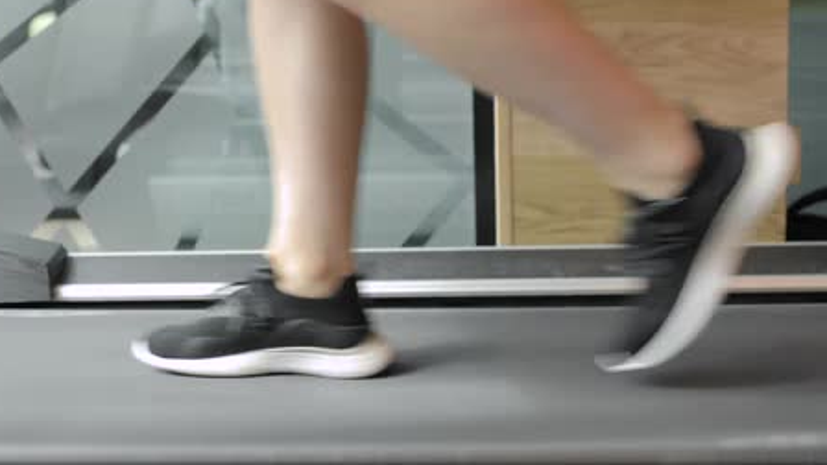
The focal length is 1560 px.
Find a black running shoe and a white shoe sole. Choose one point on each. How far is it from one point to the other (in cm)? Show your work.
Black running shoe: pixel (272, 336), depth ~ 160.1 cm
White shoe sole: pixel (281, 360), depth ~ 161.0 cm
Gap across the image ~ 2.7 cm
Depth gap = 161.0 - 160.1 = 0.9 cm
Straight-line distance = sqrt(gap across the image**2 + depth gap**2) = sqrt(2.7**2 + 0.9**2) = 2.8 cm
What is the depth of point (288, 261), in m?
1.57
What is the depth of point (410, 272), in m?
2.02
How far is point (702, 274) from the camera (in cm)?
140.0
